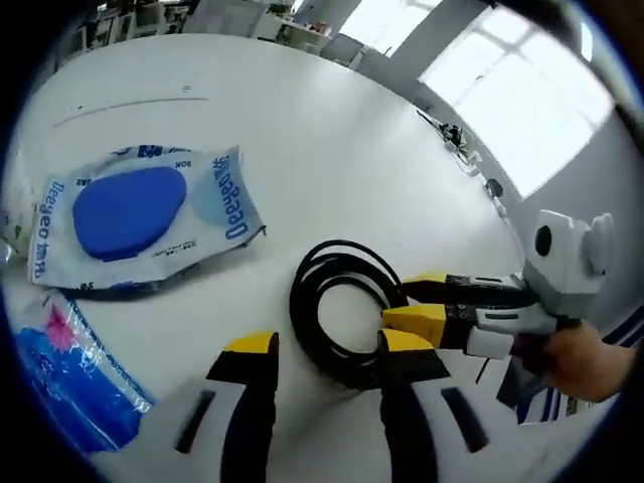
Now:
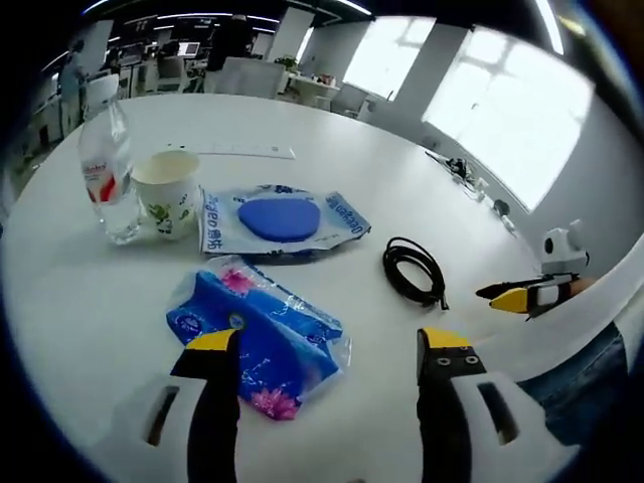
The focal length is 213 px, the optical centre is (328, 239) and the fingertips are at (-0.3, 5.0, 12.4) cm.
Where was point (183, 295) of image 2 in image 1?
out of view
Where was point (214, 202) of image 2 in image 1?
[55, 195]
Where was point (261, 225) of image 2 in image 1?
[88, 231]
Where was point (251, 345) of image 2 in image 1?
out of view
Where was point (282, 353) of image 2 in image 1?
out of view
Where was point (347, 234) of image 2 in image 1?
[214, 242]
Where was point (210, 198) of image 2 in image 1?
[53, 189]
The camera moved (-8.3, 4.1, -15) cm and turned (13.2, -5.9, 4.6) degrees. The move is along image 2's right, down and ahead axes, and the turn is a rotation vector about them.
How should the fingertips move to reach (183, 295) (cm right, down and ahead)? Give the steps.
In image 1: out of view, so can't triangulate
Estimated depth ≈ 15.2 cm
Right of the camera ≈ -12.9 cm
Down from the camera ≈ 5.0 cm
Offset = (right, down, depth) - fingertips = (-12.9, 5.0, 15.2) - (-0.3, 5.0, 12.4) = (-12.6, 0.0, 2.8) cm
Would closing now pinch that exact spot? no
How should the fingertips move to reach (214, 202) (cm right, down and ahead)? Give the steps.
In image 1: (55, 195)
Lens distortion: too large to triangulate
Estimated depth ≈ 23.2 cm
Right of the camera ≈ -14.0 cm
Down from the camera ≈ -4.5 cm
Offset = (right, down, depth) - fingertips = (-14.0, -4.5, 23.2) - (-0.3, 5.0, 12.4) = (-13.7, -9.5, 10.8) cm
Would closing now pinch that exact spot? no
